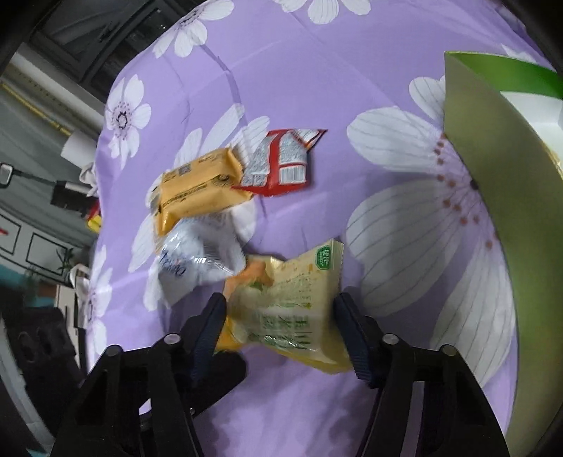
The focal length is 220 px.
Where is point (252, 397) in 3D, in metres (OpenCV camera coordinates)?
(-0.019, 0.108, 0.120)

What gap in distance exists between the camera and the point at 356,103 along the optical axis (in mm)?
167

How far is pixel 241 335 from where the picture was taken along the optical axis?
0.119 metres

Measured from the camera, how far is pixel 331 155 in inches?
6.29

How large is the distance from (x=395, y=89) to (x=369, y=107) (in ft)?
0.136

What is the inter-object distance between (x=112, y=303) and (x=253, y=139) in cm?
31.0

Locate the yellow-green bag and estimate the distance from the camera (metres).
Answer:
[289, 309], 0.110 metres

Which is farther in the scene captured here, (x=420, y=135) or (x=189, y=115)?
(x=189, y=115)

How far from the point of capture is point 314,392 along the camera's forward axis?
0.105 m

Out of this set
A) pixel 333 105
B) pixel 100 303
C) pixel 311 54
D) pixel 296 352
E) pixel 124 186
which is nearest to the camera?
pixel 296 352

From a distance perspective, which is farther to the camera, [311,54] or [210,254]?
[311,54]

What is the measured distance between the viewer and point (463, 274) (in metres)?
0.089

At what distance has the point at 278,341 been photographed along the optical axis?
4.18 inches

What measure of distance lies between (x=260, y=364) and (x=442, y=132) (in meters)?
0.217

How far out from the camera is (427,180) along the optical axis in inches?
4.59

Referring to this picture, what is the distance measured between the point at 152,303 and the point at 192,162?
0.157 meters

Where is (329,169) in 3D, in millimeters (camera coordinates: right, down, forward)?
(38, -53, 156)

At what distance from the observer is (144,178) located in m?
0.330
